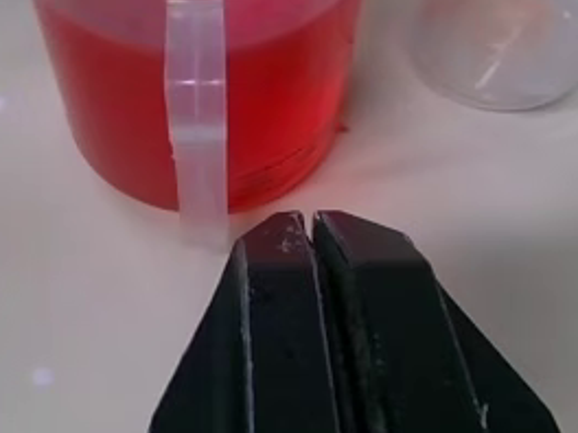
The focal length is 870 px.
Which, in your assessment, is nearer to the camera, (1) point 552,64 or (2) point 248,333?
(2) point 248,333

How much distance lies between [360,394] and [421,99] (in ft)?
0.729

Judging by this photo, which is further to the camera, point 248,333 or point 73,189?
point 73,189

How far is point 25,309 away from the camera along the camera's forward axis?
0.770ft

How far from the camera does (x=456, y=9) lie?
9.90 inches

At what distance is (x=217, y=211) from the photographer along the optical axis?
215 mm

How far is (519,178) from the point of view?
268 millimetres

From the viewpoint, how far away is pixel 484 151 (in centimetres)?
27.2

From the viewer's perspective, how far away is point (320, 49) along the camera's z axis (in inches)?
8.23

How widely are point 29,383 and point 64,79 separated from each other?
0.264ft

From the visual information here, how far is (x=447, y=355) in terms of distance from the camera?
0.069m

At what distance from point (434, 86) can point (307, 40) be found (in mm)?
89

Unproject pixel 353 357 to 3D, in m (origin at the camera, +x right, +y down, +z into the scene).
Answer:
(0.005, 0.011, 0.070)

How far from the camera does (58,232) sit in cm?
24.7

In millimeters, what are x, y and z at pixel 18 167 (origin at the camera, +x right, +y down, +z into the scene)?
(-82, -15, 257)

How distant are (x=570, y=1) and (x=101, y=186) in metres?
0.140

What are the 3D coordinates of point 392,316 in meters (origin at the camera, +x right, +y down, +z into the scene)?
(0.008, 0.008, 0.072)

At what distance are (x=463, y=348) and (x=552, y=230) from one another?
19.9 cm

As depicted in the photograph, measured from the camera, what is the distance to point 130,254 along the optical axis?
0.803ft

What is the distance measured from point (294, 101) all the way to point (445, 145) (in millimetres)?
74
